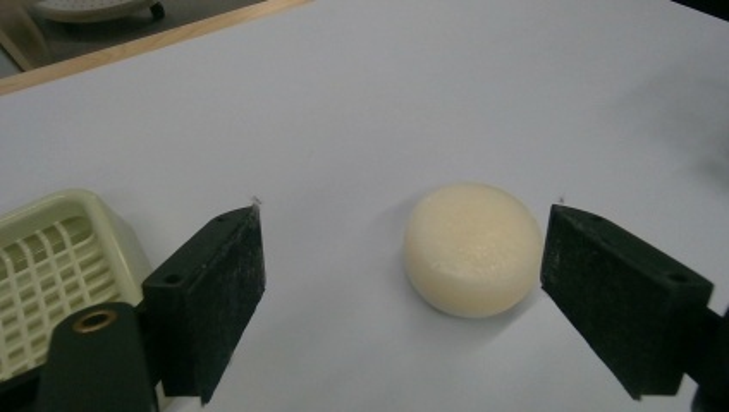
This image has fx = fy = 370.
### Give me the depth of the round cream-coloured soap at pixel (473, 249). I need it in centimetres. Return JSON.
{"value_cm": 16.9}

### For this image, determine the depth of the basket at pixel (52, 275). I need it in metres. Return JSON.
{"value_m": 0.182}

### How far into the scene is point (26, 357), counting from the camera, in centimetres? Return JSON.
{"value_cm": 15.8}

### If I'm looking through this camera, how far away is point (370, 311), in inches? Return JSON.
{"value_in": 7.4}

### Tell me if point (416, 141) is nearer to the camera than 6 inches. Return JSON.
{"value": false}

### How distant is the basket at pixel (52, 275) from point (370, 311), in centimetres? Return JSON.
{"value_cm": 15.8}

